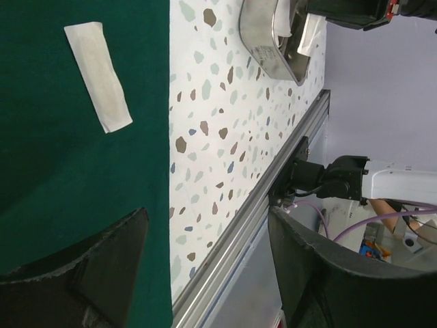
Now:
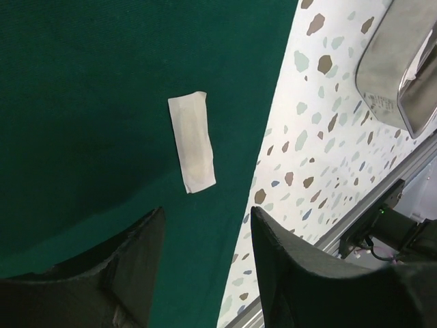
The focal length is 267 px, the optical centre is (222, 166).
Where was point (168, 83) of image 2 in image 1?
[60, 12]
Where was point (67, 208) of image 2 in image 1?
out of view
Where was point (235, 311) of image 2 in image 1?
[187, 274]
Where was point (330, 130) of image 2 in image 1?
[230, 82]
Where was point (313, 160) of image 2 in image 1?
[222, 110]
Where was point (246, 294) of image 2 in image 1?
[193, 254]
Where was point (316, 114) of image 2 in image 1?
[213, 65]
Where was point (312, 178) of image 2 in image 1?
[226, 129]
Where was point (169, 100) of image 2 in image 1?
[65, 28]
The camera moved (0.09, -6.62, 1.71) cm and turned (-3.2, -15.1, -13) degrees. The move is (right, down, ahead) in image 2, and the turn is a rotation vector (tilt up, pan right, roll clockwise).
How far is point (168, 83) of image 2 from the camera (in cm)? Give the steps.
Same point in image 1: (60, 12)
Lens distortion: small
Corrected for the turn = (60, 12) rotated by (3.2, 15.1, 13) degrees = (176, -15)
Disparity in y = -15 - 83 = -98 px
Pixels from centre = -15 - 166 = -181 px
Depth = (focal length × move down - pixels from centre × move ahead) / disparity = (267 × (-6.62) - (-181) × 1.71) / (-98) = (-1767.54 - (-309.51)) / (-98) = -1458.03 / (-98) = 14.9 cm
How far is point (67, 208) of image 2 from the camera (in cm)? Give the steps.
Same point in image 1: out of view, so can't triangulate
Estimated depth ≈ 13.9 cm
